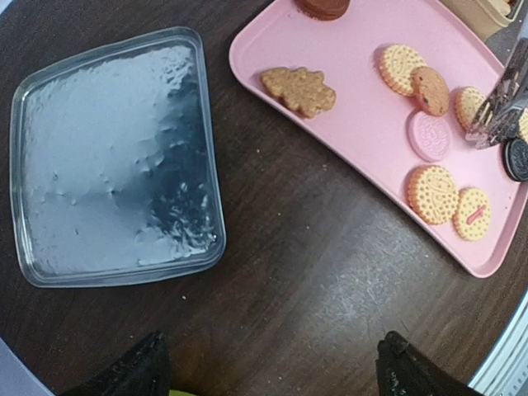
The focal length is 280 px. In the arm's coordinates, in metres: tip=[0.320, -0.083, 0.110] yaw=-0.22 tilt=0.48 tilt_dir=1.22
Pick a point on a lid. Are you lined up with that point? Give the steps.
Lid: pixel (116, 205)
Where the gripper would land: (265, 287)
Offset right in the image ≈ -0.109 m
Offset up in the image ≈ 0.058 m
Image right, in the arm's axes = (cos(yaw), sin(yaw)) = (cos(-0.22), sin(-0.22)) = (0.976, -0.218)
Image up, in the arm's axes = (-sin(yaw), cos(yaw)) = (0.218, 0.976)
Move = offset right × image right + offset up × image up = -0.109 × (0.976, -0.218) + 0.058 × (0.218, 0.976) = (-0.094, 0.080) m
New position = tip + move = (0.320, -0.083) + (-0.094, 0.080) = (0.226, -0.003) m
Length of the move = √((-0.094)² + 0.080²) = 0.123 m
Lined up (within 0.02 m)? 0.123 ≥ 0.02, so no
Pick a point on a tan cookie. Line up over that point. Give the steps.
Tan cookie: pixel (301, 90)
Where the gripper would land: (265, 287)
Offset right in the image ≈ 0.025 m
Offset up in the image ≈ 0.139 m
Image right, in the arm's axes = (cos(yaw), sin(yaw)) = (cos(-0.22), sin(-0.22)) = (0.976, -0.218)
Image up, in the arm's axes = (-sin(yaw), cos(yaw)) = (0.218, 0.976)
Move = offset right × image right + offset up × image up = 0.025 × (0.976, -0.218) + 0.139 × (0.218, 0.976) = (0.055, 0.130) m
New position = tip + move = (0.320, -0.083) + (0.055, 0.130) = (0.375, 0.047) m
Length of the move = √(0.055² + 0.130²) = 0.141 m
Lined up already (within 0.02 m)? 0.141 ≥ 0.02, so no
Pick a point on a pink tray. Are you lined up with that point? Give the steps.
Pink tray: pixel (365, 125)
Where the gripper would land: (265, 287)
Offset right in the image ≈ 0.077 m
Offset up in the image ≈ 0.120 m
Image right, in the arm's axes = (cos(yaw), sin(yaw)) = (cos(-0.22), sin(-0.22)) = (0.976, -0.218)
Image up, in the arm's axes = (-sin(yaw), cos(yaw)) = (0.218, 0.976)
Move = offset right × image right + offset up × image up = 0.077 × (0.976, -0.218) + 0.120 × (0.218, 0.976) = (0.101, 0.100) m
New position = tip + move = (0.320, -0.083) + (0.101, 0.100) = (0.421, 0.017) m
Length of the move = √(0.101² + 0.100²) = 0.142 m
Lined up (within 0.02 m)? 0.142 ≥ 0.02, so no
